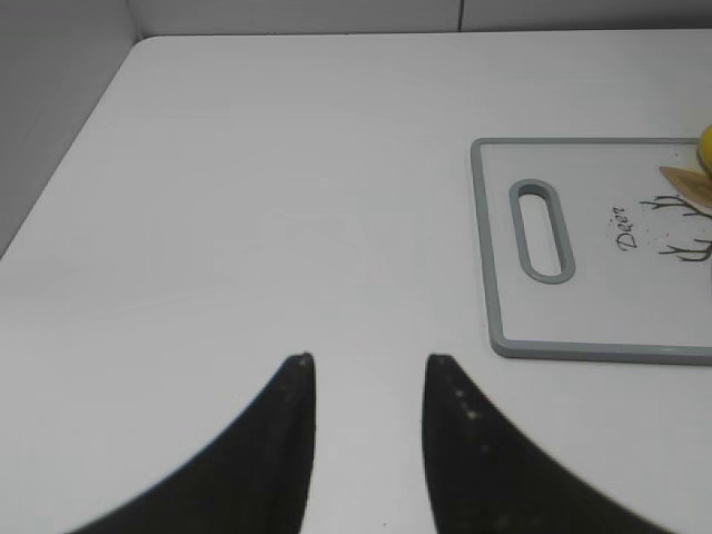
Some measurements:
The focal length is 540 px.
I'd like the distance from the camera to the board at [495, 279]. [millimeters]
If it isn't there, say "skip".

405 mm.

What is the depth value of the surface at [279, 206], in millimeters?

475 mm.

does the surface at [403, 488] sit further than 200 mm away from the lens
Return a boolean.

True

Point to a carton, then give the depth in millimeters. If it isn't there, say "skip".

skip

